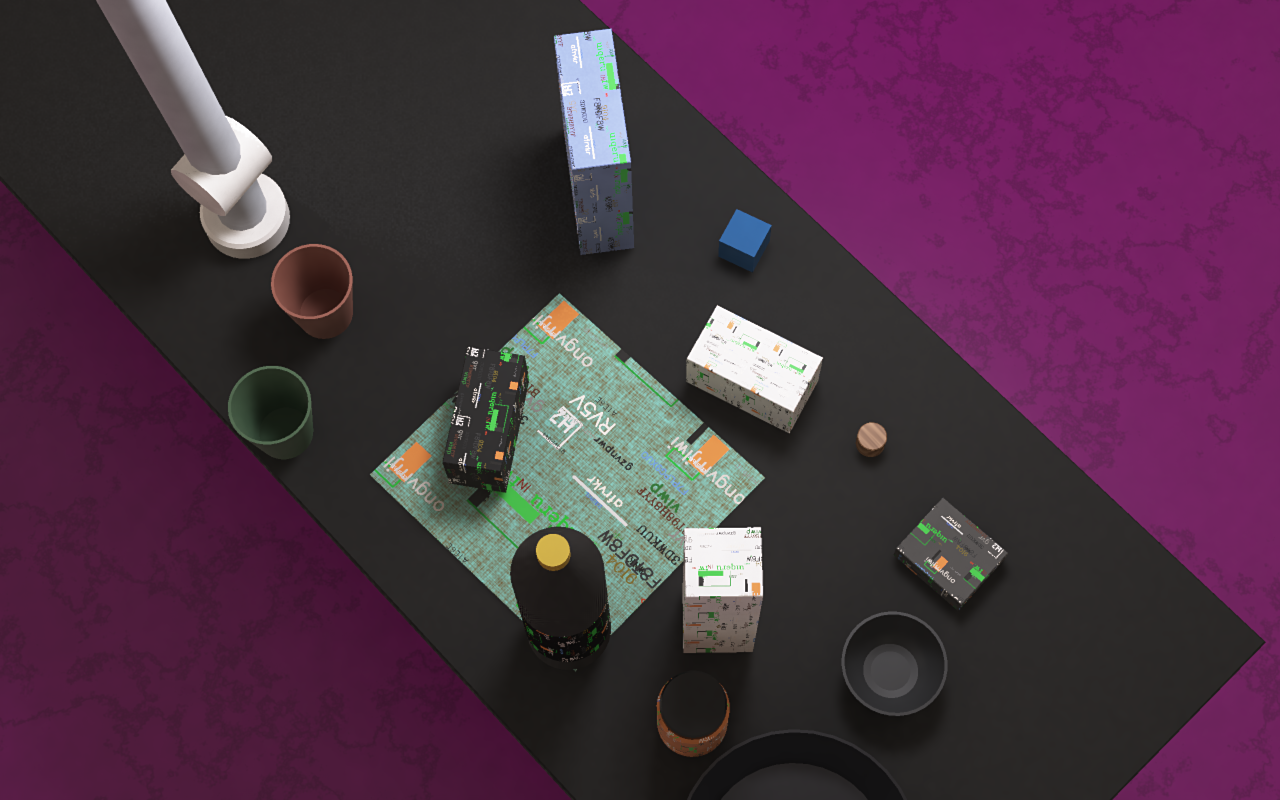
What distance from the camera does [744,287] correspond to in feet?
7.285

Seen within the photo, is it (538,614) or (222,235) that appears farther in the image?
(222,235)

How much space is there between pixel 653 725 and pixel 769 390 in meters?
0.366

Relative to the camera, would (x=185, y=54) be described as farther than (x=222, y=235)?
No

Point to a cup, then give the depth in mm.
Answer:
[315,289], 2218 mm

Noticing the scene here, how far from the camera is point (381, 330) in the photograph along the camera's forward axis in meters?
2.209

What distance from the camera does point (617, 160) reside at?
80.08 inches

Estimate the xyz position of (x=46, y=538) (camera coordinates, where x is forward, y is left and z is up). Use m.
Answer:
(2.805, 0.826, -0.193)

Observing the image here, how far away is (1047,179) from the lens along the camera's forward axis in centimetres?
296.7

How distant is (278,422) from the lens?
2.171 metres

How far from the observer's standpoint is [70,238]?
2251 millimetres

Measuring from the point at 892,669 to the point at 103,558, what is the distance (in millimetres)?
1237

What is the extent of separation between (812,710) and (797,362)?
36.1cm

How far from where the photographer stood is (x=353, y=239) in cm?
224.6

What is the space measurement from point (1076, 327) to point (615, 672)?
110.7cm

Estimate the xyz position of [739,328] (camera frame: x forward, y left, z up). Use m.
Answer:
(2.128, -0.105, 0.075)

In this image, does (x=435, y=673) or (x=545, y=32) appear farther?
(x=435, y=673)

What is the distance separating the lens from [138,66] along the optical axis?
189.1 cm
